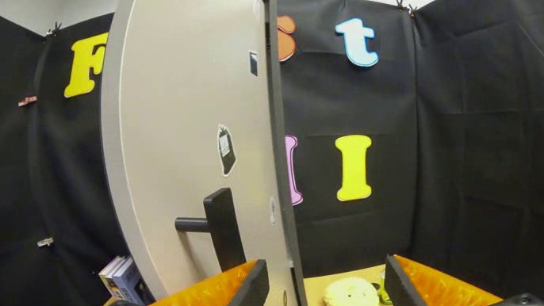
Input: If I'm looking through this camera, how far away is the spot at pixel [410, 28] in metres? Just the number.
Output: 0.904
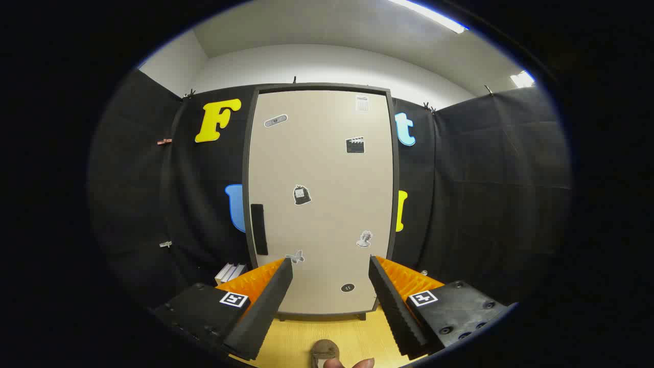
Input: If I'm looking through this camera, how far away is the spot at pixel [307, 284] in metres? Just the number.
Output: 0.352
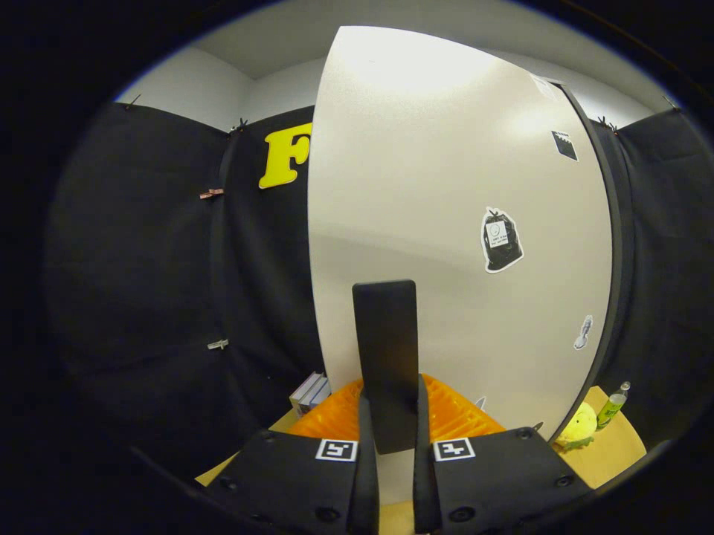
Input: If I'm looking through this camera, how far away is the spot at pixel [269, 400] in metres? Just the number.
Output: 0.827
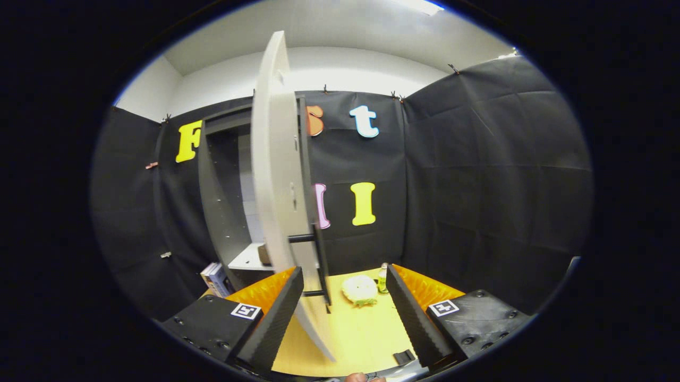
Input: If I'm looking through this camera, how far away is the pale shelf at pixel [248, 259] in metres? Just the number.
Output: 0.545
